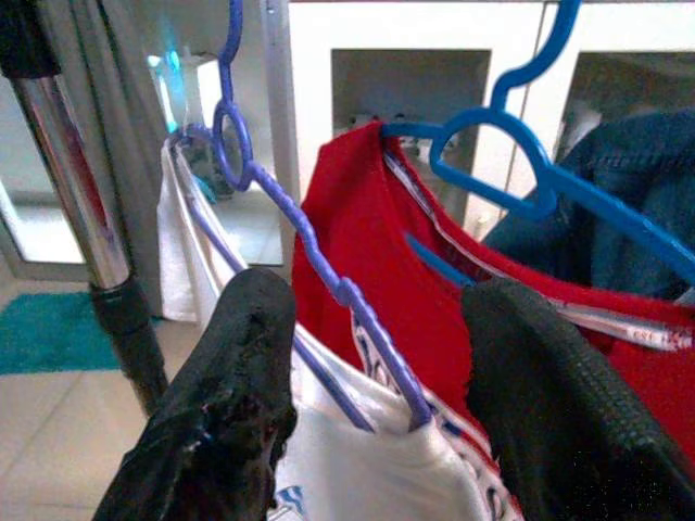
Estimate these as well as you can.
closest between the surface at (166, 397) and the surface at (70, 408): The surface at (166, 397)
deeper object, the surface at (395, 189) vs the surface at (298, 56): The surface at (298, 56)
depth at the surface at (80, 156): 0.239 meters
